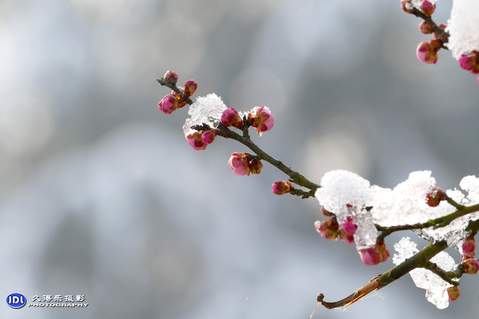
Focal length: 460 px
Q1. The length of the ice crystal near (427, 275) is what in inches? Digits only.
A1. 1.2

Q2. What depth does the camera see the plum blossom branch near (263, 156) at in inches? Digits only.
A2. 6.1

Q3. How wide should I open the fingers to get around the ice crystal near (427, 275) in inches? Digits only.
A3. 0.7

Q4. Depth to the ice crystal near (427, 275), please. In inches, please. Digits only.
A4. 6.8

